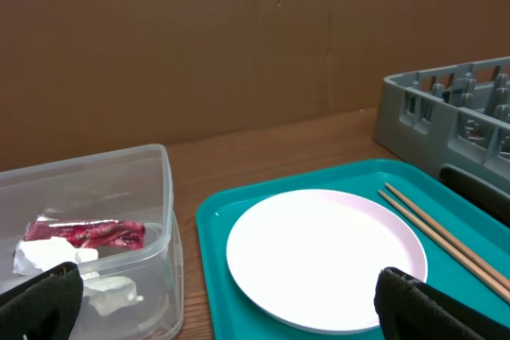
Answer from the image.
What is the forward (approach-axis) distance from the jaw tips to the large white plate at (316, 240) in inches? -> Approximately 7.6in
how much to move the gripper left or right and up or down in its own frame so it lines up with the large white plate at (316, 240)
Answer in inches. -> Right by 3.7in and down by 5.5in
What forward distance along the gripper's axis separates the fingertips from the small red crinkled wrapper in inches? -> Approximately 7.5in
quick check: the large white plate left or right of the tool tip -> Right
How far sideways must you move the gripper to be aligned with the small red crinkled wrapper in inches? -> Left by 5.8in
